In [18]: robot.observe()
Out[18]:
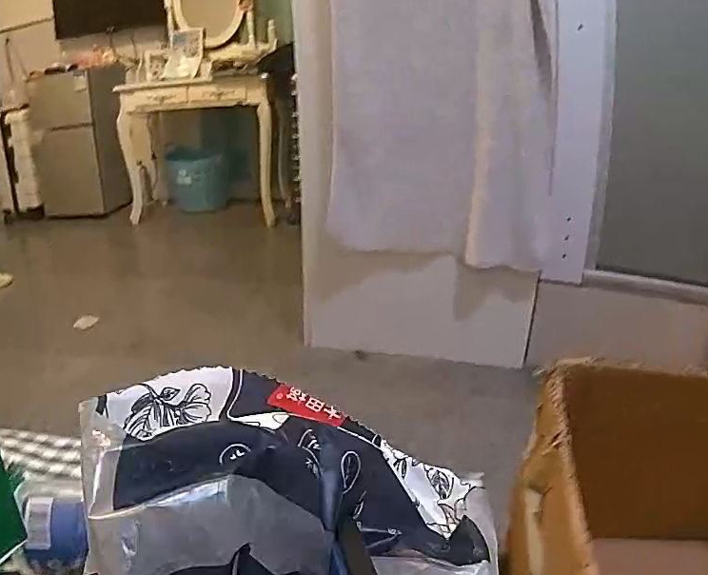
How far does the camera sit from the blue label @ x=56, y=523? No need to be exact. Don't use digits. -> twenty-seven centimetres
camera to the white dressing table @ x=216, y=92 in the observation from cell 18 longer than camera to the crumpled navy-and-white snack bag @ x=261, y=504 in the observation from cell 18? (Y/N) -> Y
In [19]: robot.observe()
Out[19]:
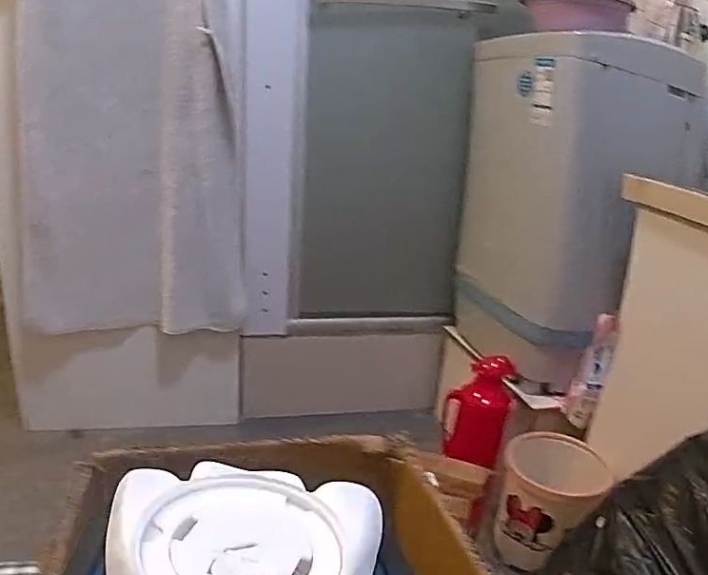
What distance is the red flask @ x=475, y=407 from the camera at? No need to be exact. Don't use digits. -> one hundred twenty-two centimetres
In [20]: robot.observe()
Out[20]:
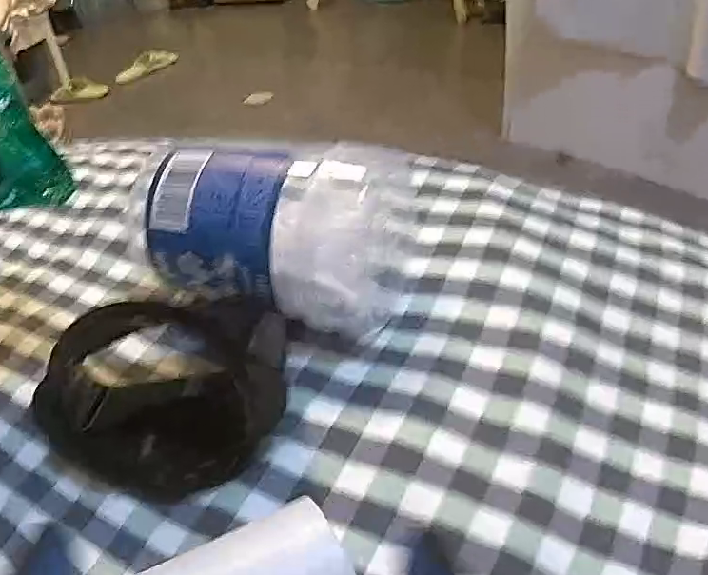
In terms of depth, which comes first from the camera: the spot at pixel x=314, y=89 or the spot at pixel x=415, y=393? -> the spot at pixel x=415, y=393
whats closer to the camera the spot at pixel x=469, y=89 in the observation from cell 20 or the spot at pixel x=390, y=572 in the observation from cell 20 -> the spot at pixel x=390, y=572 in the observation from cell 20
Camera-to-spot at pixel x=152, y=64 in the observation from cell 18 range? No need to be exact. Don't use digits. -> two hundred sixty-nine centimetres
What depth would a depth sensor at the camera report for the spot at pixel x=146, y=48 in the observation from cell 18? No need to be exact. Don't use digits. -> two hundred eighty-six centimetres
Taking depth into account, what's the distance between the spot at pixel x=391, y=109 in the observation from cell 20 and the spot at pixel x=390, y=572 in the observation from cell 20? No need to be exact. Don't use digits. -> one hundred fifty-six centimetres
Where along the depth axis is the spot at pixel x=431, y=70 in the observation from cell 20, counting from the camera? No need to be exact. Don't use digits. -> one hundred eighty-two centimetres
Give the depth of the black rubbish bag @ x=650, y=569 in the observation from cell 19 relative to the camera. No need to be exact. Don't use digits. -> seventy-four centimetres
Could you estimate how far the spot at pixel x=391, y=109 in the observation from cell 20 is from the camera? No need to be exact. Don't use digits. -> one hundred fifty-nine centimetres
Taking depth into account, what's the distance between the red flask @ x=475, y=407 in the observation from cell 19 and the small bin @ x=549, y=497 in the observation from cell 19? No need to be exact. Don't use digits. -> twenty-six centimetres
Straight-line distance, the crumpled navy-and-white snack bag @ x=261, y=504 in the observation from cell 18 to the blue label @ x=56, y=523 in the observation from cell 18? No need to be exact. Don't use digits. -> twenty-five centimetres
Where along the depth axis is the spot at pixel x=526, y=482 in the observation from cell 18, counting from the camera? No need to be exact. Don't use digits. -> twenty-nine centimetres
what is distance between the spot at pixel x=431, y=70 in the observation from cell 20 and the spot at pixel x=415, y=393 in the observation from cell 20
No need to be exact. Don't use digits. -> one hundred eighty-two centimetres
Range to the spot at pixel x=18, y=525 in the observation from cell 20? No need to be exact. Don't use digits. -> fifteen centimetres
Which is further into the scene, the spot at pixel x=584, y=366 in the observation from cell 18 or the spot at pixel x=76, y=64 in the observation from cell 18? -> the spot at pixel x=76, y=64 in the observation from cell 18
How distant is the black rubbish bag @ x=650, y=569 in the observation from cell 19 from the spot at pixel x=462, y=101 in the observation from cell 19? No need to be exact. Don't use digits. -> one hundred twenty-one centimetres
